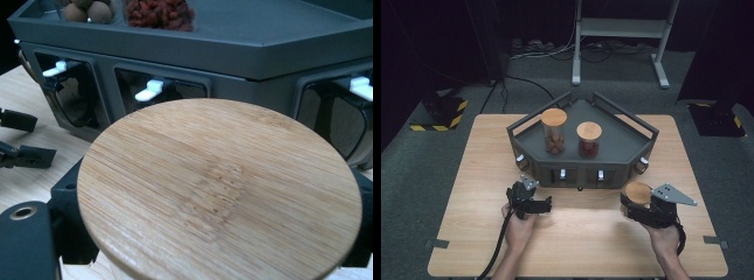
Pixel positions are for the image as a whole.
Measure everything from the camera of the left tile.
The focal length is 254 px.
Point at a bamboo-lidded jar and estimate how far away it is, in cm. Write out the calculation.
Pixel: (218, 189)
Edges: (77, 189), (358, 189)
Size in pixels = 358 - 77 = 281 px
Real size ≈ 7.5 cm
Distance = focal length × real size / size in pixels = 254 × 7.5 / 281 = 6.8 cm
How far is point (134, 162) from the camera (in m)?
0.074
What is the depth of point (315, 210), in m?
0.061
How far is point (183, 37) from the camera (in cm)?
15.6
